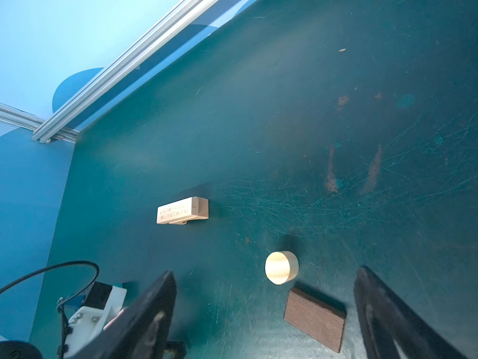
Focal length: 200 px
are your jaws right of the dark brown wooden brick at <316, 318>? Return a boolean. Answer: false
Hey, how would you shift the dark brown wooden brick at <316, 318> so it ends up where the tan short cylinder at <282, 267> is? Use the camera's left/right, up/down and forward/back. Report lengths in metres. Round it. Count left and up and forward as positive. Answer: [+0.03, +0.04, +0.01]
